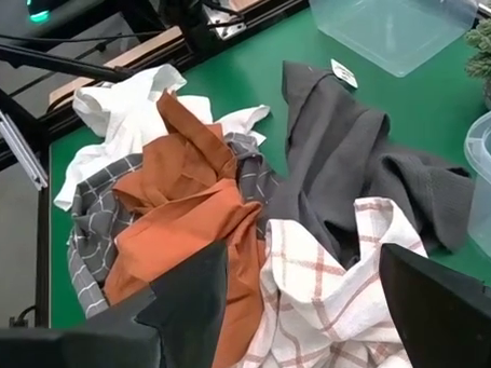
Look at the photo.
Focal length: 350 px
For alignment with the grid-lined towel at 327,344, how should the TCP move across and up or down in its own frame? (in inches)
Right 1.5 in / down 6.9 in
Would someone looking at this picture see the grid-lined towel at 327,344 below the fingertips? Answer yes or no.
Yes
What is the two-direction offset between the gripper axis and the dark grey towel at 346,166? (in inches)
Right 2.8 in / down 2.0 in
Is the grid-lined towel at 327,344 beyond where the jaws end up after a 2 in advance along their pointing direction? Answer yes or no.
Yes
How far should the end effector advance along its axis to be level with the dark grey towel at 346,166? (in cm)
28.1 cm
